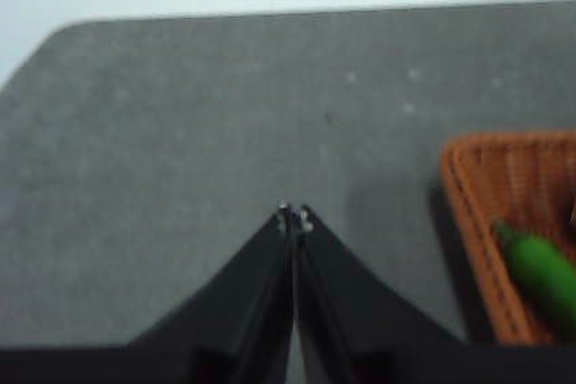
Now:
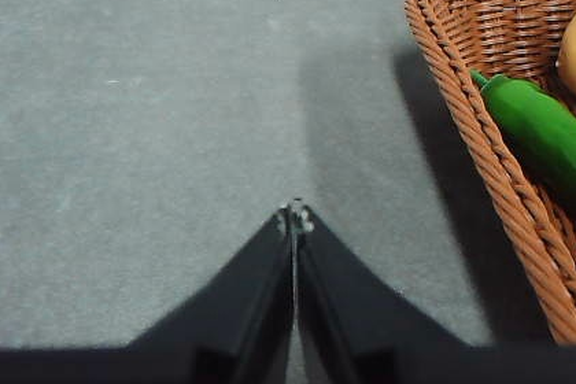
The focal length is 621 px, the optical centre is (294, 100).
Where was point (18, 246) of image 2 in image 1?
hidden
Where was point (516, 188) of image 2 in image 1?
hidden
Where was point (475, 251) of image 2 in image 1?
out of view
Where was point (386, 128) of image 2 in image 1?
[421, 265]
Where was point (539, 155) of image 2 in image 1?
[551, 311]
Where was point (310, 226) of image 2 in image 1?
on the gripper
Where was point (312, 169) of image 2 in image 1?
hidden
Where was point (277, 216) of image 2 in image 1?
on the gripper
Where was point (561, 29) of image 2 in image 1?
out of view
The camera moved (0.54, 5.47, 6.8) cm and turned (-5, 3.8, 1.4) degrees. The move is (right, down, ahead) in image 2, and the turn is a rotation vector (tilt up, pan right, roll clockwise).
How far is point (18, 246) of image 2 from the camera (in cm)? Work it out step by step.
In image 1: hidden, so can't triangulate
Depth ≈ 28.6 cm
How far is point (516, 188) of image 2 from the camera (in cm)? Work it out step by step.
In image 1: hidden, so can't triangulate
Depth ≈ 21.8 cm
